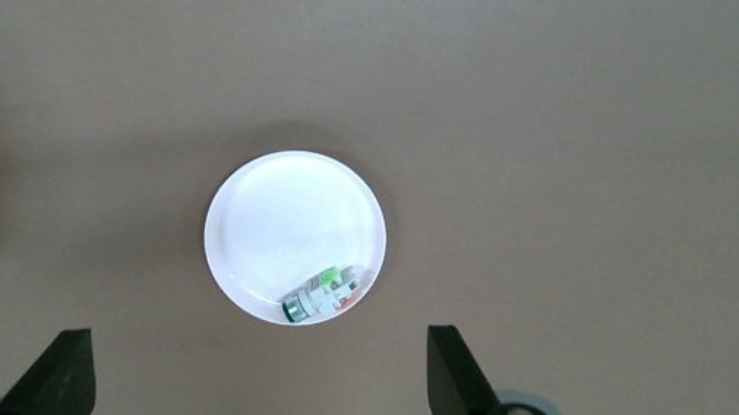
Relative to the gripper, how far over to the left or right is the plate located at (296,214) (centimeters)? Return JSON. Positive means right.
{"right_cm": 1.3}

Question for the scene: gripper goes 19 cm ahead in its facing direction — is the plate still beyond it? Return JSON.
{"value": true}

